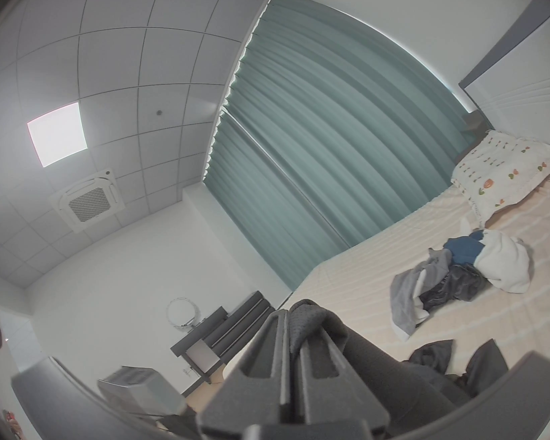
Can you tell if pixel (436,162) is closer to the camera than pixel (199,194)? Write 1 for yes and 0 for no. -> 1
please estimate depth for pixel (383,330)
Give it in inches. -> About 18.3 in.
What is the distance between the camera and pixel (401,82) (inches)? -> About 36.6 in.
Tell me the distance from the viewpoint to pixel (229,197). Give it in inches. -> About 121.2 in.
